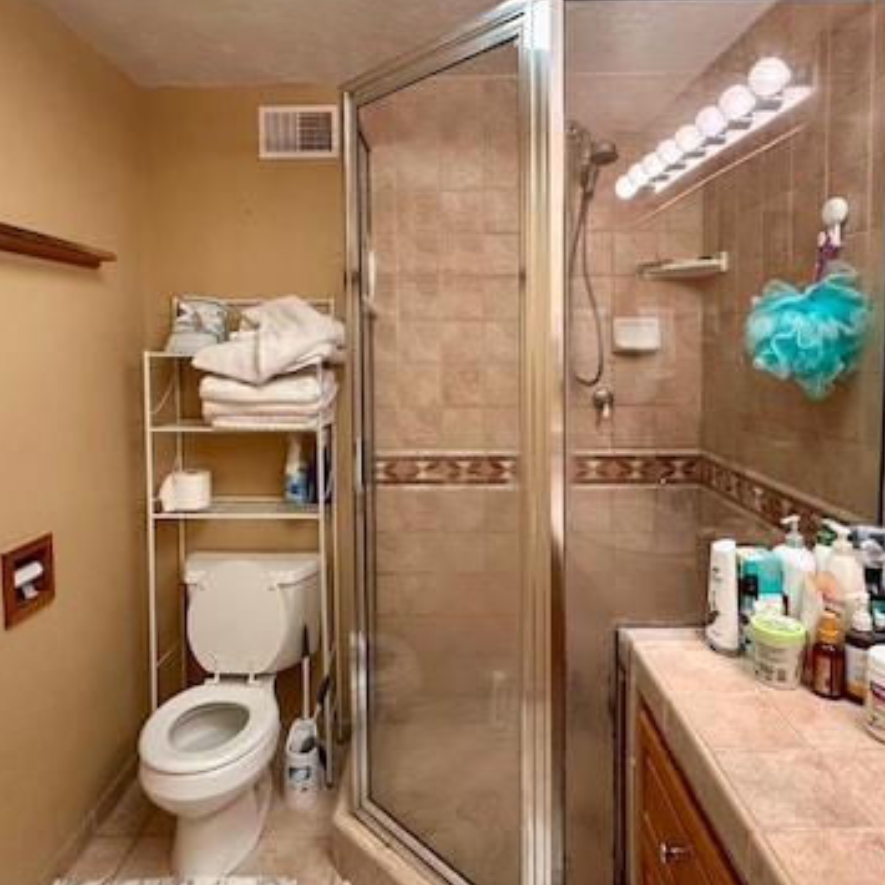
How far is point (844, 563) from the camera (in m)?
1.001
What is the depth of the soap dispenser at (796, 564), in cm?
105.8
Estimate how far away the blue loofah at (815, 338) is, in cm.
127.7
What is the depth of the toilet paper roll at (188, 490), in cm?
199.4
